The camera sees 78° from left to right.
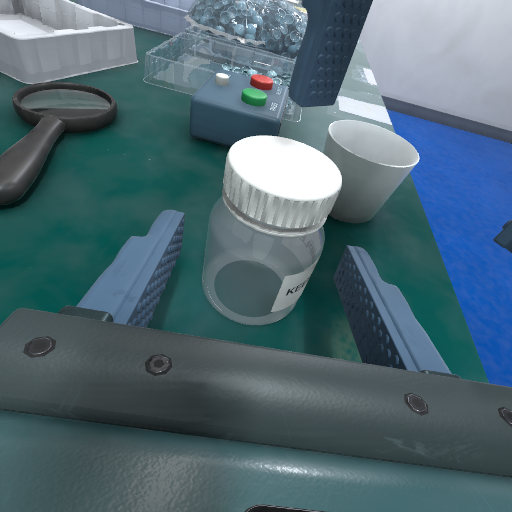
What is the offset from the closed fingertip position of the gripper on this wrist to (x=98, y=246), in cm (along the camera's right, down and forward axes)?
(-10.1, -0.1, 4.2)

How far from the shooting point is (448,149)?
100.94 inches

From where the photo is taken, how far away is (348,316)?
0.438 ft

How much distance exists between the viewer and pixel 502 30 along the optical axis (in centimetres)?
247.0

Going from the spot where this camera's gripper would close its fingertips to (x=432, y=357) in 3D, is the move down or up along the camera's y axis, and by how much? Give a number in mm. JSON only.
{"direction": "down", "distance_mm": 35}

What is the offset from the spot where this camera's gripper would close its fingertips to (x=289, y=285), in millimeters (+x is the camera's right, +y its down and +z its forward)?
(13, 19, 0)

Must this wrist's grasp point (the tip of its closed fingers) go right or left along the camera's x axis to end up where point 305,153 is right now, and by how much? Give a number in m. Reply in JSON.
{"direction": "right", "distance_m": 0.019}

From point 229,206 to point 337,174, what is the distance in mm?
49

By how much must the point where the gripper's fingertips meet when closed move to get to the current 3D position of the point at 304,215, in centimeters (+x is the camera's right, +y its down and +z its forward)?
(1.6, -1.2, -2.6)

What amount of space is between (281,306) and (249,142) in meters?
0.083

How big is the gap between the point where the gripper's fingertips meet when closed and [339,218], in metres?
0.130

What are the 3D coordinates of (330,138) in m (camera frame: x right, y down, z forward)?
(0.055, -0.087, 0.234)

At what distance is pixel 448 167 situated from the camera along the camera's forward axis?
2308 mm

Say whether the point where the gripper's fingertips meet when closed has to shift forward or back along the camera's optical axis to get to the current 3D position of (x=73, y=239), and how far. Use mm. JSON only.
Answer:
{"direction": "forward", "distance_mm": 42}

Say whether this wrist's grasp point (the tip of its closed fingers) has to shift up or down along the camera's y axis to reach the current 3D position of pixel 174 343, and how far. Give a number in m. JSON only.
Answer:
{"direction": "down", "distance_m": 0.022}

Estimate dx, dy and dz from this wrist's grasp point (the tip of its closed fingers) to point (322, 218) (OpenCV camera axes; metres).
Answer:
(0.025, -0.012, -0.017)

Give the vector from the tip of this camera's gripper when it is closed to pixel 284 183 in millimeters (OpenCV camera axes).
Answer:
(8, -24, -28)

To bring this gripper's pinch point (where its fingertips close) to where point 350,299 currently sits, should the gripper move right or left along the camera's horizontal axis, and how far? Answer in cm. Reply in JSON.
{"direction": "right", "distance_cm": 3.7}

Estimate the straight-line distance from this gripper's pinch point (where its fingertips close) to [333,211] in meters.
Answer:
0.127

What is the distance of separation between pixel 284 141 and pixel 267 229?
4.8 centimetres
